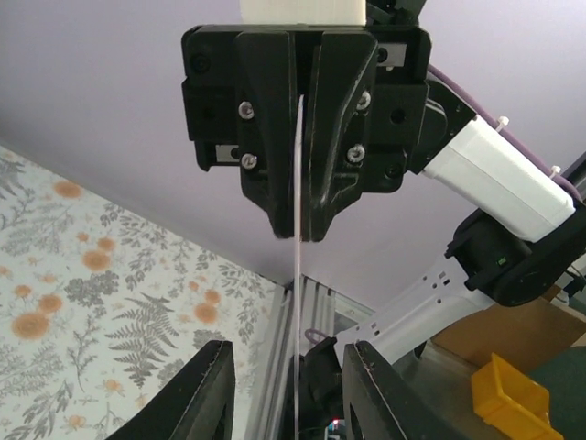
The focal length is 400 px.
Who is nearer to the camera, the surface at 179,114 or the surface at 478,149?
=> surface at 478,149
How much distance separates the camera from the surface at 143,280? Use millimeters. Leave out the unit.
=> 642
How far away from the viewer does the surface at 16,58 sit? Use millimeters. Leave out the unit.
=> 685
Which one's further back, the surface at 352,389 or the surface at 484,194?
=> surface at 484,194
The surface at 526,271 — depth? Use millimeters. Leave out the unit.
=> 381
